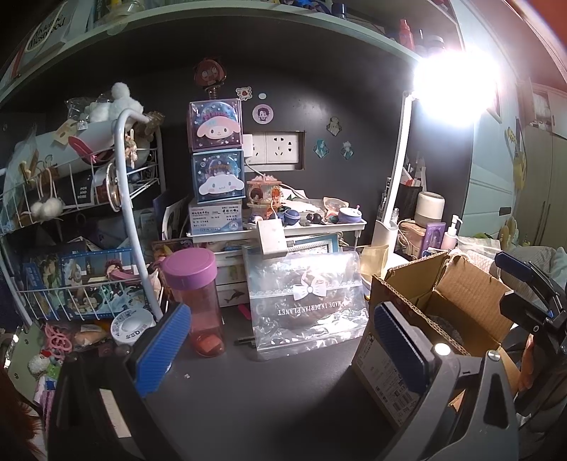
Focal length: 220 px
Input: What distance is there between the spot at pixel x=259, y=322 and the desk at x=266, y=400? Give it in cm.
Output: about 12.8 centimeters
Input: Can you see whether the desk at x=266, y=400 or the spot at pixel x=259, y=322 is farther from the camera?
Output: the spot at pixel x=259, y=322
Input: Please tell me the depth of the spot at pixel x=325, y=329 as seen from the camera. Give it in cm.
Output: about 34.9 centimeters
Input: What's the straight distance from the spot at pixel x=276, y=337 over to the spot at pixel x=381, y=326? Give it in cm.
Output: about 26.0 centimeters
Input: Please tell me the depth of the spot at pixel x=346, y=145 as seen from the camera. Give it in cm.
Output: about 53.6 centimeters
